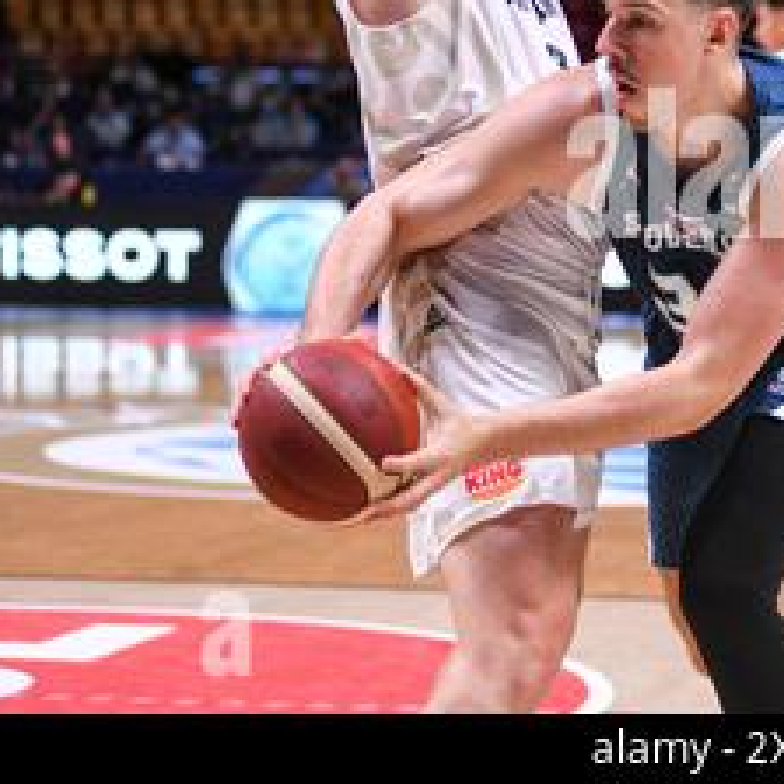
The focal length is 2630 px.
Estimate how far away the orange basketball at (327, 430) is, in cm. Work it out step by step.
Edges: (332, 338), (332, 523)
Real span: about 23.1 cm
Apparent span = 523 - 338 = 185 px
Distance = focal length * real span / apparent span = 2630 * 23.1 / 185 = 328.4 cm
